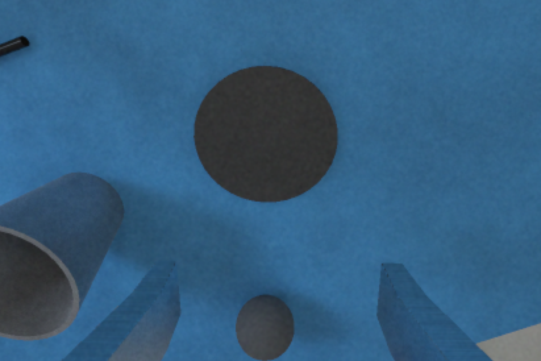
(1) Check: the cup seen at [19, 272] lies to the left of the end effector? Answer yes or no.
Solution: yes
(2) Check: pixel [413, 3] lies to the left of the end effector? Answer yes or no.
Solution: no
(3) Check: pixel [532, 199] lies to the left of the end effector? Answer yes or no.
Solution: no
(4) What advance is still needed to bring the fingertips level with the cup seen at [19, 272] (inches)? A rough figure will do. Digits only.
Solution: 3
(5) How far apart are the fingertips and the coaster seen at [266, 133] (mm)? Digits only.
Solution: 104
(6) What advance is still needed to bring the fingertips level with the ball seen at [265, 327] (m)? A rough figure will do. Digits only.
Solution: 0.08
